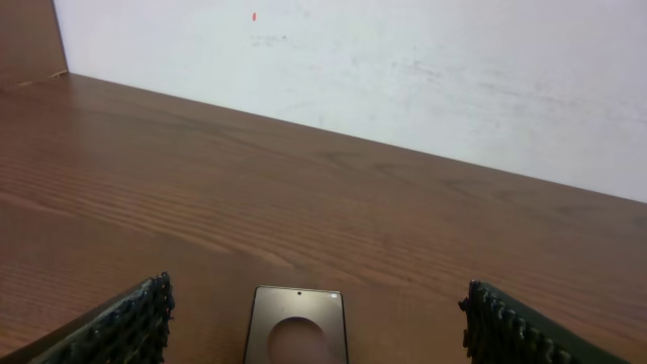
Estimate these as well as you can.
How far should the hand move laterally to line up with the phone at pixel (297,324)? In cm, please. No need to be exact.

left: 2

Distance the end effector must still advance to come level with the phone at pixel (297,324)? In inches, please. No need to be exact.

5

